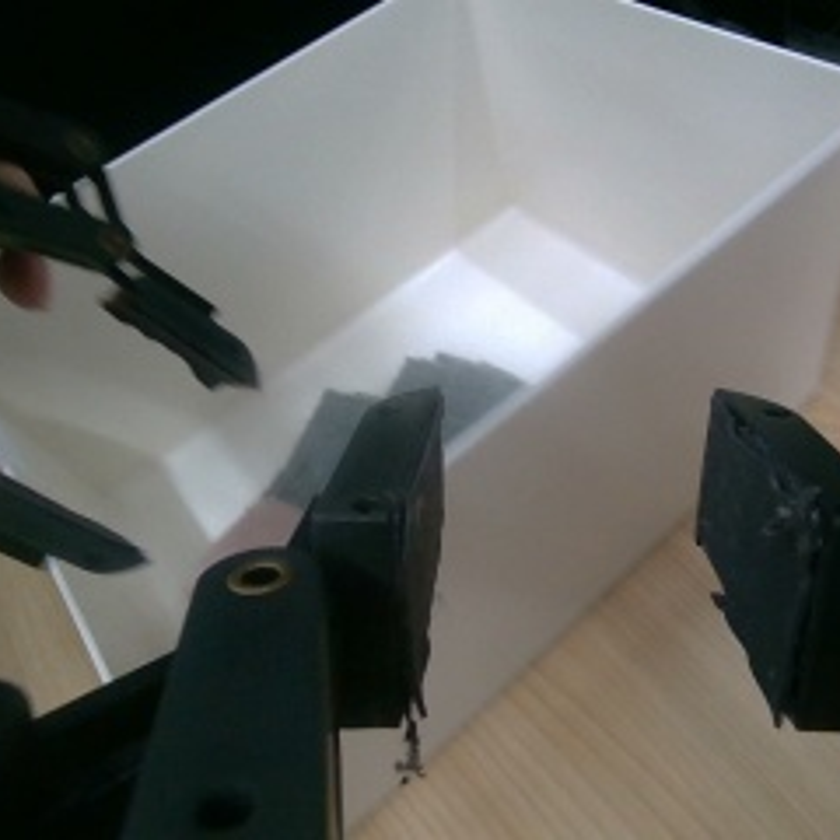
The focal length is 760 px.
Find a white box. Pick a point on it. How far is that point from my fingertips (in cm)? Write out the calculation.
Where the fingertips would meet: at (559, 463), depth ≈ 11.2 cm
White box: at (530, 183), depth ≈ 41.1 cm
Forward = object depth - fingertip depth = 41.1 - 11.2 = 29.9 cm
Right of the fingertips ≈ 0.8 cm
Down from the fingertips ≈ -13.4 cm
Total distance = sqrt(forward^2 + right^2 + down^2) = sqrt(29.9^2 + 0.8^2 + (-13.4)^2) = 32.8 cm
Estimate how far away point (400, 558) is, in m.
0.07
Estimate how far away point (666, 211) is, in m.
0.34
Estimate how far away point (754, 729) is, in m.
0.26
